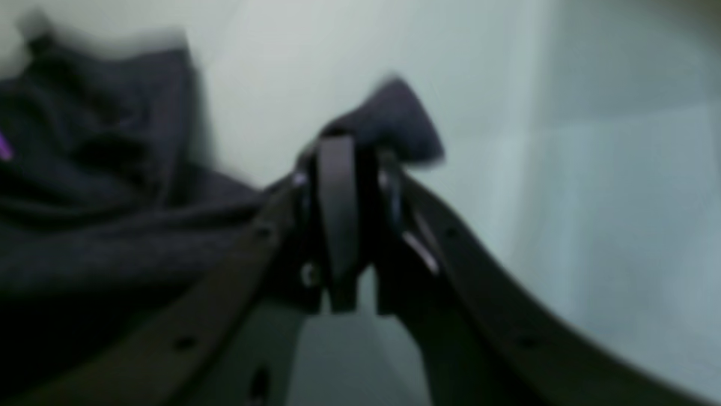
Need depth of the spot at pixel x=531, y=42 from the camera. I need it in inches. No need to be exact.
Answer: 13 in
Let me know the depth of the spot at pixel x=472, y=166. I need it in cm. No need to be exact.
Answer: 28 cm
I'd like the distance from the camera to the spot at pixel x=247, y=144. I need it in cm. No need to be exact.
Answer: 28 cm
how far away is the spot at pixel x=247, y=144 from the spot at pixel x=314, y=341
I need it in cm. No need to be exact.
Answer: 14 cm
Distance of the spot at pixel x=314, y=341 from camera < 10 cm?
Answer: no
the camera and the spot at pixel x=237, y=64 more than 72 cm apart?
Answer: no
